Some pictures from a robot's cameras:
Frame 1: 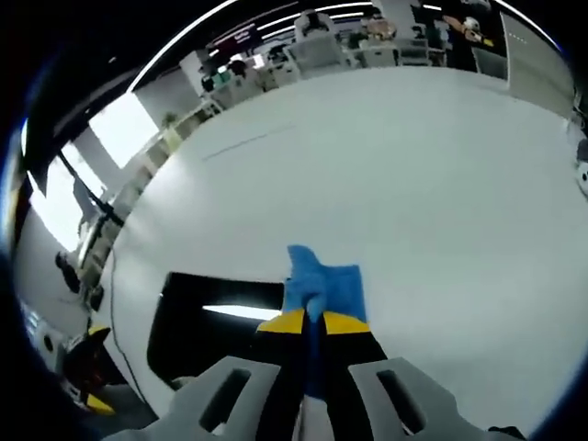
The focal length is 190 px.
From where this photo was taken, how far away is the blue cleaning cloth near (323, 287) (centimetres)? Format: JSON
{"answer_cm": 11.1}
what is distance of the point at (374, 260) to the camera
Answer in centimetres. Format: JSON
{"answer_cm": 16.3}
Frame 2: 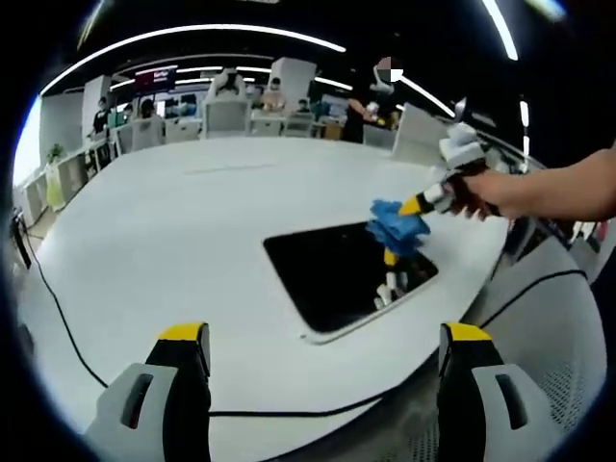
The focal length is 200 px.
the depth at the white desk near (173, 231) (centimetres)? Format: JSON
{"answer_cm": 26.0}
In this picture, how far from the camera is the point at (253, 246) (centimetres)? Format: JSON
{"answer_cm": 26.9}
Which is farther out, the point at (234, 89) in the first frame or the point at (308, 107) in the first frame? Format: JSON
{"answer": "point at (234, 89) in the first frame"}
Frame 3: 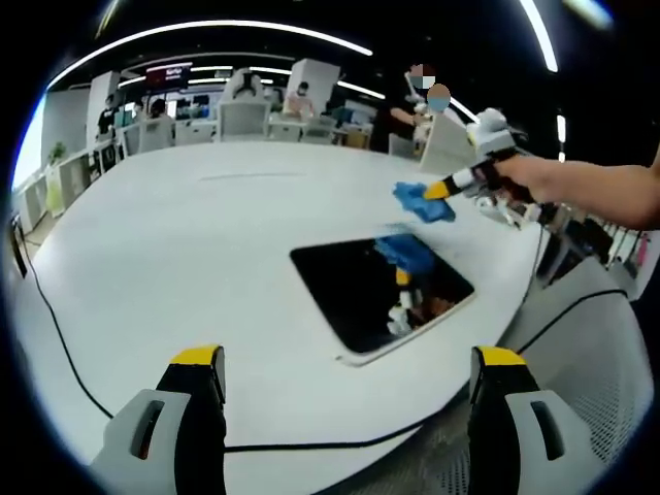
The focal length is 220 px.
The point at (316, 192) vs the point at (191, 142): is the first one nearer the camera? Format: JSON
{"answer": true}
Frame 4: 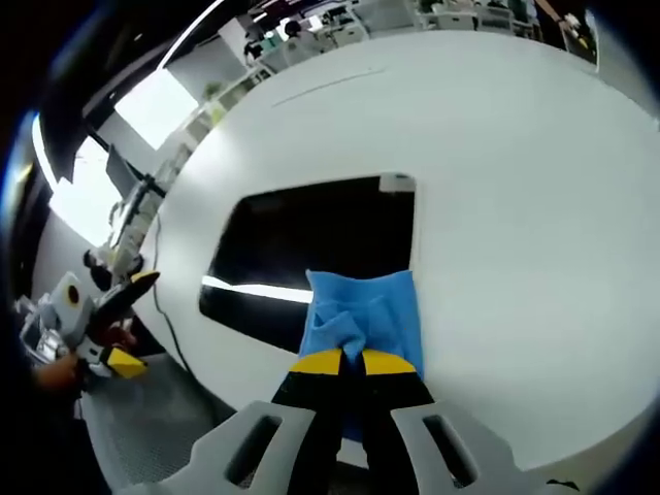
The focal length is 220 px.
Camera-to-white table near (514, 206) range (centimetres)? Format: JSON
{"answer_cm": 12.9}
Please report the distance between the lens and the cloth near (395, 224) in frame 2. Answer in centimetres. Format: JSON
{"answer_cm": 32.1}
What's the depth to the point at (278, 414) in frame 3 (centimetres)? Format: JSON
{"answer_cm": 11.8}
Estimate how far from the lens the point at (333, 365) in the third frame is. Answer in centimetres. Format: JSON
{"answer_cm": 16.4}
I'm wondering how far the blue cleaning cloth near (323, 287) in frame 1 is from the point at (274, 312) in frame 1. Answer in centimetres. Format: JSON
{"answer_cm": 7.2}
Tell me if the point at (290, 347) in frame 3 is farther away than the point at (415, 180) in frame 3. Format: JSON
{"answer": false}
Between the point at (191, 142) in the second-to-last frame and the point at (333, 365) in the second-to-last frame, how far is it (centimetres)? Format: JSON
{"answer_cm": 283.1}
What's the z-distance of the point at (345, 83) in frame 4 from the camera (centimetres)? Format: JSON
{"answer_cm": 35.2}
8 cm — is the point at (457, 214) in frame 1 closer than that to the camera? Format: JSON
{"answer": false}
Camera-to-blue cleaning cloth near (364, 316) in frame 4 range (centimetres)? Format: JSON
{"answer_cm": 11.5}
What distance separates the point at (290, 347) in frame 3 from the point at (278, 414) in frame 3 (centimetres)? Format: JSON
{"answer_cm": 6.1}
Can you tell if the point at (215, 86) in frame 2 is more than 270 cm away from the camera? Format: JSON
{"answer": false}
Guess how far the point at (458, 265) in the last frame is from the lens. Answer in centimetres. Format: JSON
{"answer_cm": 13.3}
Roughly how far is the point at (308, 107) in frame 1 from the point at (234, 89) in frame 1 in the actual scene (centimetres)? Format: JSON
{"answer_cm": 161.3}
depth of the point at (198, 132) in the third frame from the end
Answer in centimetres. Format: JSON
{"answer_cm": 203.1}
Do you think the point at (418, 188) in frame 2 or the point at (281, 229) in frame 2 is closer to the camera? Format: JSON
{"answer": "point at (281, 229) in frame 2"}
